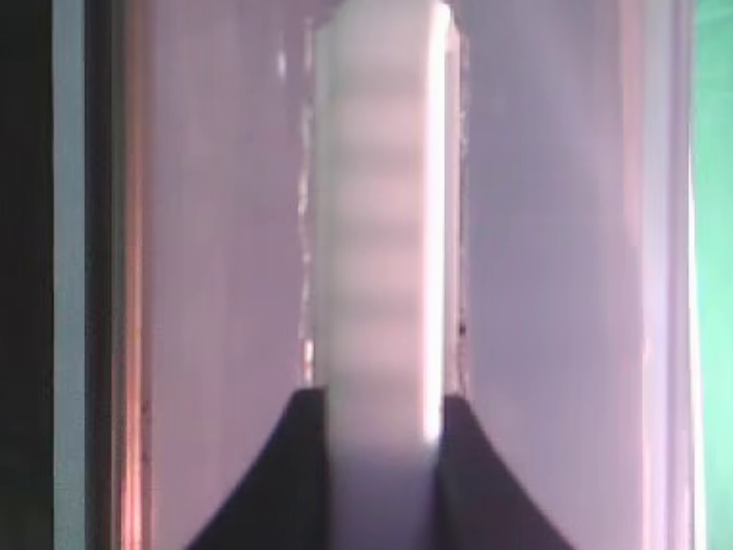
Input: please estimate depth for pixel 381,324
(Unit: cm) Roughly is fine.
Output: It's 10 centimetres away.
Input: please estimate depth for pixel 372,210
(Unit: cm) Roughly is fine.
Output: It's 10 centimetres away.
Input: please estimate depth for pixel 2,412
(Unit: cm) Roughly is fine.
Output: It's 30 centimetres away.
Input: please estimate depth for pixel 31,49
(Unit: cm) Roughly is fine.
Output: It's 30 centimetres away.
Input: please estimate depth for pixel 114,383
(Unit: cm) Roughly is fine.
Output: It's 29 centimetres away.
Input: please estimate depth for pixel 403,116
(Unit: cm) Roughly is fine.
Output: It's 10 centimetres away.
